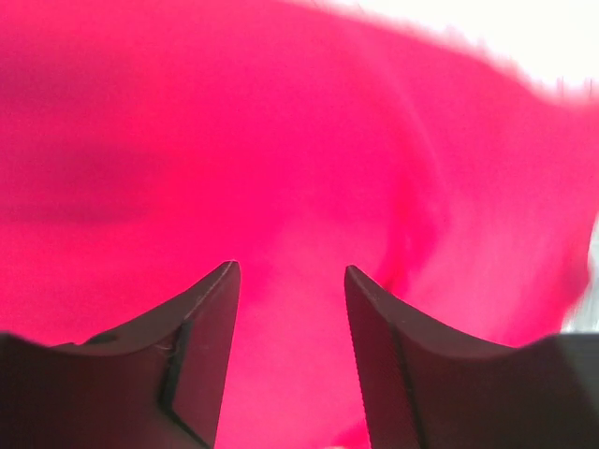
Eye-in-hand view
**How much distance separates the camera from the point at (226, 44)? Round it. Don't use digits.**
eighteen centimetres

**camera to the point at (533, 58) distance pls
Round it. Don't use digits.**
twenty-five centimetres

**Find the real distance, not the image one, between the point at (417, 194) and the point at (585, 203). Round it. Don't use digits.**
nineteen centimetres

**Estimate the distance from the camera to the point at (200, 337). Round it. Don't use digits.**
nine centimetres

**Tell me how far into the scene the point at (417, 194) sits, measured from the camera. Round it. Don't use digits.**
twenty-five centimetres

**How far from the camera would you say the point at (409, 330) is? Round it. Don't use digits.**
eight centimetres

**From the point at (409, 330), how far is the point at (200, 337)? Round it. Don't use digits.**
five centimetres

